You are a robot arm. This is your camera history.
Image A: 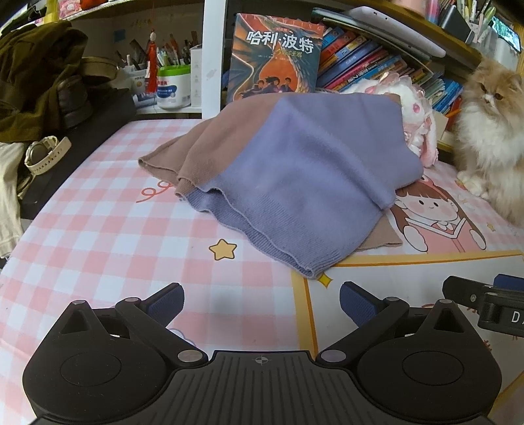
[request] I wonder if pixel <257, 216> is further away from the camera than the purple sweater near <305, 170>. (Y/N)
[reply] N
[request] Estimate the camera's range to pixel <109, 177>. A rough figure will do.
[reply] 29 centimeters
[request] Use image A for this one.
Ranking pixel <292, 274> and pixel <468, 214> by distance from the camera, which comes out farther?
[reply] pixel <468, 214>
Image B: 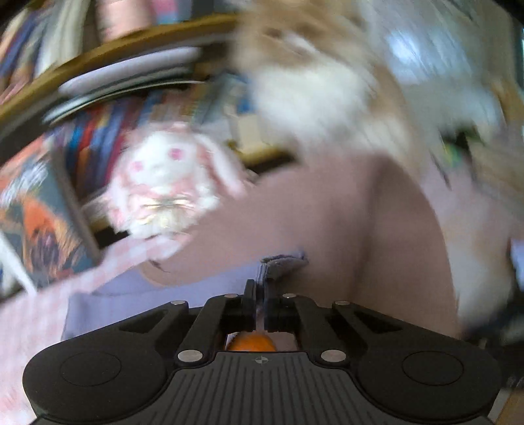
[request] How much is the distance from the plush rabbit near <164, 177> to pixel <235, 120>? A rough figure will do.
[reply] 23 centimeters
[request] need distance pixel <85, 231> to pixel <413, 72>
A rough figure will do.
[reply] 147 centimeters
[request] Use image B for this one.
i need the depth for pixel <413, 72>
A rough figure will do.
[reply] 91 centimeters
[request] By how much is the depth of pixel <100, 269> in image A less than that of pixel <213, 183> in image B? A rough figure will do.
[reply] 16 centimeters
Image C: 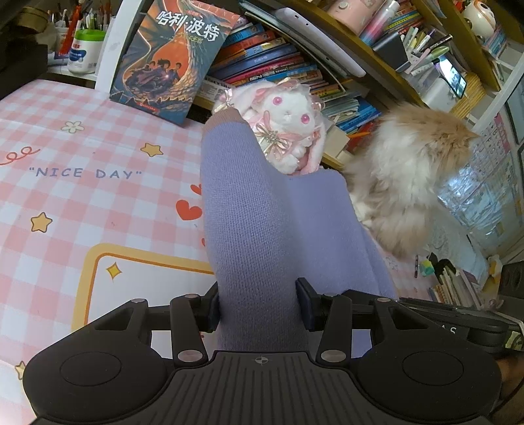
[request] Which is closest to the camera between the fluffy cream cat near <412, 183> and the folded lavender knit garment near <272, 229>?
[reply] the folded lavender knit garment
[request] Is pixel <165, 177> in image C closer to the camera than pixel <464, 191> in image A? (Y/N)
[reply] Y
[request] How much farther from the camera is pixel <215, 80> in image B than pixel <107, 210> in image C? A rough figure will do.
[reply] 21 centimeters
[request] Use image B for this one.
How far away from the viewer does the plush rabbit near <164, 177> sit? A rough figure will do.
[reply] 32 centimeters
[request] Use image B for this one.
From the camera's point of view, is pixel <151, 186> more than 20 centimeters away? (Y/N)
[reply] Y
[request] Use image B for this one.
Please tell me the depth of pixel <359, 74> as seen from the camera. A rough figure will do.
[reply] 24 centimeters
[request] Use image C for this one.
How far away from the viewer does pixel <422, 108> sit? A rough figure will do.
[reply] 36 centimeters
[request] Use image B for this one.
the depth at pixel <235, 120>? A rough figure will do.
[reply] 48 centimeters
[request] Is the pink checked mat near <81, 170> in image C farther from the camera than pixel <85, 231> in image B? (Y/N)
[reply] N
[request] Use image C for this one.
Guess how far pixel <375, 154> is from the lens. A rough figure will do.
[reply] 42 centimeters
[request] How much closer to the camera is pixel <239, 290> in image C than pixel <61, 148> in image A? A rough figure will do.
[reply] 13 centimeters
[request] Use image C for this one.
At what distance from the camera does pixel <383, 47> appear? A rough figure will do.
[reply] 37 centimeters
